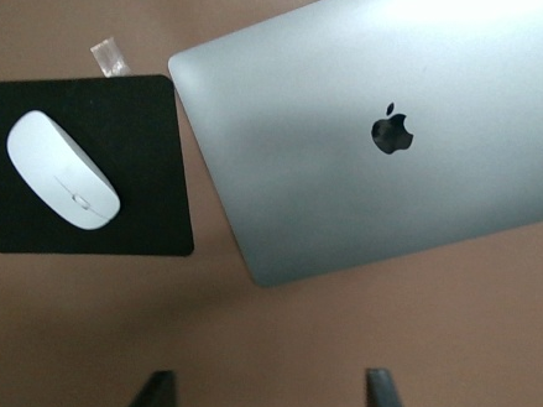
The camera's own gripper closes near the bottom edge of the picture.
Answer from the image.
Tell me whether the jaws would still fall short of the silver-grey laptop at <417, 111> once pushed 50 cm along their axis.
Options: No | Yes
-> No
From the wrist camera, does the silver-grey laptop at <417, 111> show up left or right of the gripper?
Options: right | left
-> right
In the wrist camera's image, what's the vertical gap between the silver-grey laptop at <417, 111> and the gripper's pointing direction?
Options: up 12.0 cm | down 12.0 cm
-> up 12.0 cm
